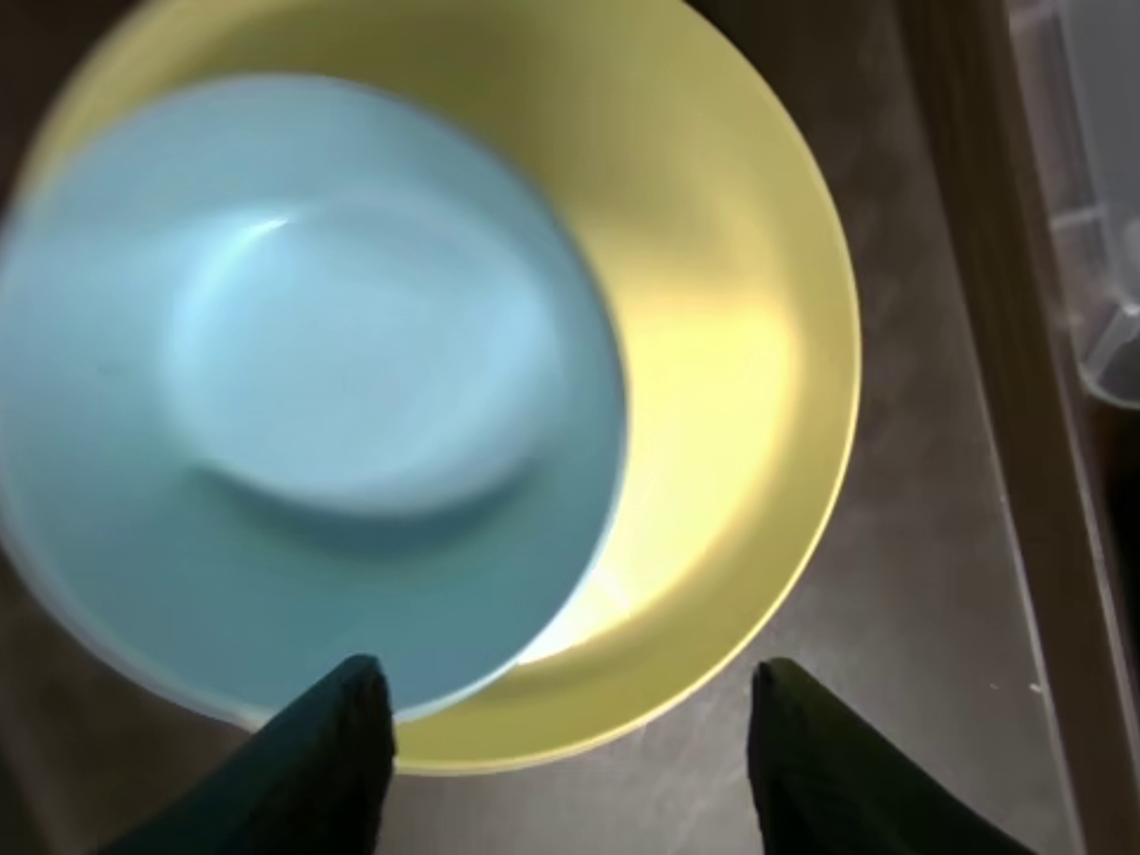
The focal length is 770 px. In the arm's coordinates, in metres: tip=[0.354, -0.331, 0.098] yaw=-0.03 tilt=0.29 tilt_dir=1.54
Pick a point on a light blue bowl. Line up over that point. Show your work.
Light blue bowl: pixel (298, 404)
Going straight down, the gripper lands at: (554, 562)
Gap right in the picture ≈ -0.060 m
Gap up in the picture ≈ 0.024 m
Picture right, in the arm's axes = (cos(yaw), sin(yaw)) = (cos(-0.03), sin(-0.03)) = (1.000, -0.030)
Picture up, in the arm's axes = (-sin(yaw), cos(yaw)) = (0.030, 1.000)
Move = gap right * picture right + gap up * picture up = -0.060 * (1.000, -0.030) + 0.024 * (0.030, 1.000) = (-0.059, 0.026) m
New position = tip + move = (0.354, -0.331) + (-0.059, 0.026) = (0.295, -0.305) m
Distance to move = sqrt((-0.059)^2 + 0.026^2) = 0.064 m
Lined up before the move (within 0.02 m)? 0.064 >= 0.02, so no
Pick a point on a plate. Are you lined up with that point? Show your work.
Plate: pixel (604, 86)
Going straight down, the gripper lands at: (554, 562)
Gap right in the picture ≈ 0.010 m
Gap up in the picture ≈ 0.095 m
Picture right, in the arm's axes = (cos(yaw), sin(yaw)) = (cos(-0.03), sin(-0.03)) = (1.000, -0.030)
Picture up, in the arm's axes = (-sin(yaw), cos(yaw)) = (0.030, 1.000)
Move = gap right * picture right + gap up * picture up = 0.010 * (1.000, -0.030) + 0.095 * (0.030, 1.000) = (0.013, 0.095) m
New position = tip + move = (0.354, -0.331) + (0.013, 0.095) = (0.367, -0.236) m
Distance to move = sqrt(0.013^2 + 0.095^2) = 0.096 m
Lined up (within 0.02 m)? 0.096 >= 0.02, so no
